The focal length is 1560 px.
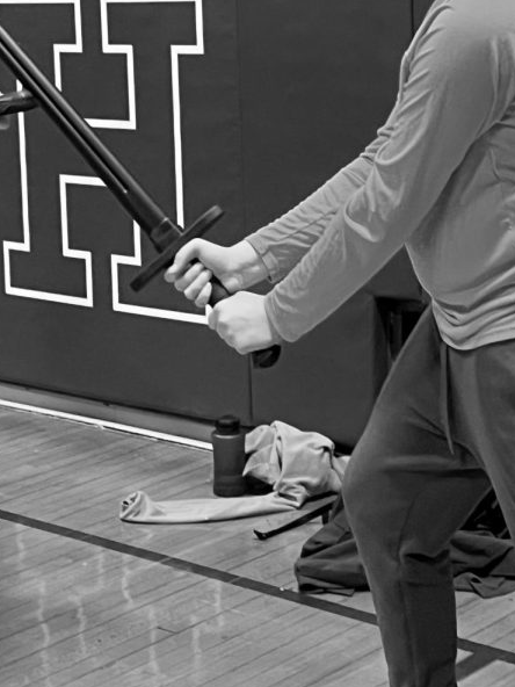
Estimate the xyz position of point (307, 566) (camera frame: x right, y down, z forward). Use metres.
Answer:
(0.12, 0.52, 3.75)

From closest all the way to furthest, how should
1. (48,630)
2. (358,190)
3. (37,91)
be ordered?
(358,190), (37,91), (48,630)

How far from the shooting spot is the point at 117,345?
16.0 feet

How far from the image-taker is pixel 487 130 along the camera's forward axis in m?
2.16

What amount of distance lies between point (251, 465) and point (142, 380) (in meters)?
0.63

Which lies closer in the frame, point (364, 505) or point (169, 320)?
point (364, 505)

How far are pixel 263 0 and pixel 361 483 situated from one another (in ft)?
7.08

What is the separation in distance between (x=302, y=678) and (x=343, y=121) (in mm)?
1596

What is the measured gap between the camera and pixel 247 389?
4579 mm

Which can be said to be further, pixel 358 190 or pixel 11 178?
pixel 11 178

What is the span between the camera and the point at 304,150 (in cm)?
429

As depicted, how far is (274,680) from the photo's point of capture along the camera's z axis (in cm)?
324

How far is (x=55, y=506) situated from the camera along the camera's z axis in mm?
4304

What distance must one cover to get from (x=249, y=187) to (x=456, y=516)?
83.0 inches

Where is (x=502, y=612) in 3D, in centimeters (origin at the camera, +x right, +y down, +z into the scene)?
(55, 60, 358)

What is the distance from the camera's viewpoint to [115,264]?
4.83 metres

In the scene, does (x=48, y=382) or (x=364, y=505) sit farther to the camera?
(x=48, y=382)

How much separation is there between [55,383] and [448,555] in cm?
276

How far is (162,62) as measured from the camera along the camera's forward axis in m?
4.56

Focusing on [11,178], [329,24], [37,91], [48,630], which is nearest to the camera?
[37,91]

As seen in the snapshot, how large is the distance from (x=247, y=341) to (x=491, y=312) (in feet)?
1.28

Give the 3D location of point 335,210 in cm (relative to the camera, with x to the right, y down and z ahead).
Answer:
(13, -22, 257)

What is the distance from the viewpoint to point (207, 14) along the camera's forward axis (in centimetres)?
442
